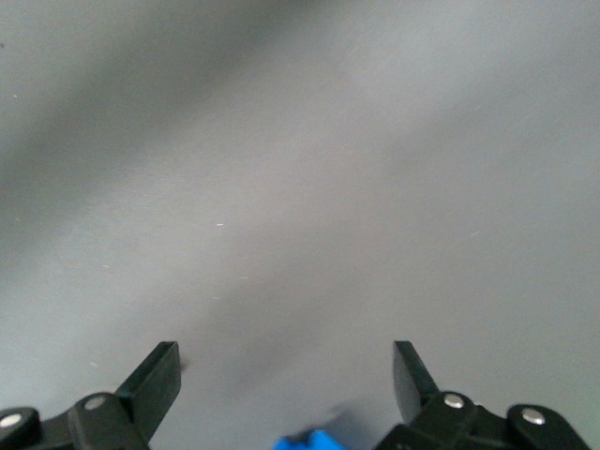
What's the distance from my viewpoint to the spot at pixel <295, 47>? 35.9 cm
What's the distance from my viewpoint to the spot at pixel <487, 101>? 37.6 cm
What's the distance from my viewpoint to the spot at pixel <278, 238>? 41.0 cm
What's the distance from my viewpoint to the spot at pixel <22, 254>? 41.2 cm
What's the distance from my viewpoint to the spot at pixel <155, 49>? 35.6 cm
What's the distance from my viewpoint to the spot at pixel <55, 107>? 37.0 cm
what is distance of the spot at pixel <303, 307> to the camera 43.3 cm
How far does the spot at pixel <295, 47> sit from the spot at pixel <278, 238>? 20.0 cm
